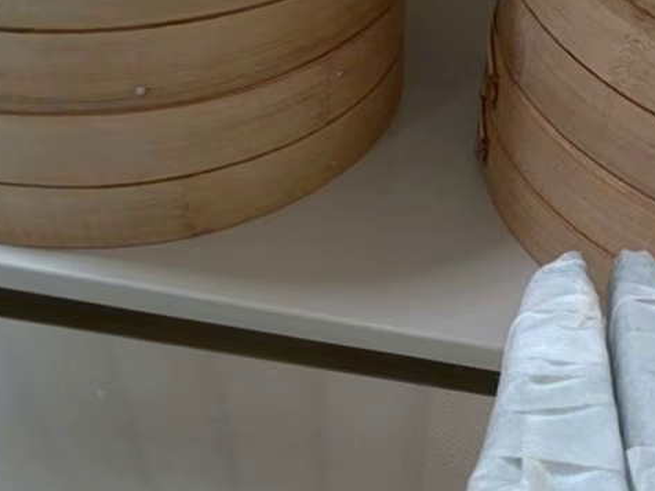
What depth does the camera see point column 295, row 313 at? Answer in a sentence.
Measured from the camera, point column 295, row 313 is 38.6 centimetres away.
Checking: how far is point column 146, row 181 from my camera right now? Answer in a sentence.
Point column 146, row 181 appears at a camera distance of 38.7 centimetres.
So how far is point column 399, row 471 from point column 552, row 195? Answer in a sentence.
Point column 399, row 471 and point column 552, row 195 sit about 16.8 centimetres from each other.
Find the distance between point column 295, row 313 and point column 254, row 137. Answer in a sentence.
Point column 295, row 313 and point column 254, row 137 are 7.6 centimetres apart.
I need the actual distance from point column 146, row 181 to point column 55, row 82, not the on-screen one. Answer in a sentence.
From point column 146, row 181 to point column 55, row 82 it is 5.6 centimetres.
